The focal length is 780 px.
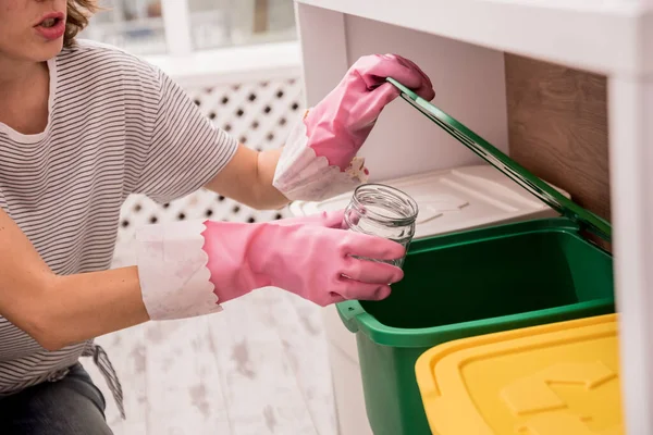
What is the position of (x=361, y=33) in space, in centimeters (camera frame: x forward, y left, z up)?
(140, -6, 33)

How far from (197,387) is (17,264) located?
1188 mm

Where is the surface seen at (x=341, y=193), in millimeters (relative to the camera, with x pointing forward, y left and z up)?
(1221, -23, 38)

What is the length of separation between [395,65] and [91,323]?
0.53 m

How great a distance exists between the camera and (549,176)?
1.38 m

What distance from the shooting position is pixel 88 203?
3.88ft

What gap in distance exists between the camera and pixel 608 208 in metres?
1.18

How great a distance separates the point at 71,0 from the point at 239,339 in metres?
1.25

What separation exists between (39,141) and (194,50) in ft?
7.66

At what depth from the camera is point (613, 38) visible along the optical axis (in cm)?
43

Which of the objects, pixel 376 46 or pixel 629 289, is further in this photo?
pixel 376 46

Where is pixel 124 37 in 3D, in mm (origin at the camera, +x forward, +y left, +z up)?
(3389, 877, 783)

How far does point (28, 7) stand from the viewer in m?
1.01

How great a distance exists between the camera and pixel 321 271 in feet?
2.85

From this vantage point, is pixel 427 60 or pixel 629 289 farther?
pixel 427 60

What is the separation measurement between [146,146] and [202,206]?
70.9 inches

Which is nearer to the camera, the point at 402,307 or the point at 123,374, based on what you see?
the point at 402,307

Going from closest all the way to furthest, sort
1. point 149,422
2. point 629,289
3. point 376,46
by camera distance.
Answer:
1. point 629,289
2. point 376,46
3. point 149,422

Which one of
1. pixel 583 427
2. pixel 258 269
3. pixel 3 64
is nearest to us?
pixel 583 427

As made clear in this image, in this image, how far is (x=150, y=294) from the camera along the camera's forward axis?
34.8 inches

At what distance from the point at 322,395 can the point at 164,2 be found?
2006mm

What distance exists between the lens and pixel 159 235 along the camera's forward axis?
89 cm

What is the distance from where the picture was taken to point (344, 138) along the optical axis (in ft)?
3.72
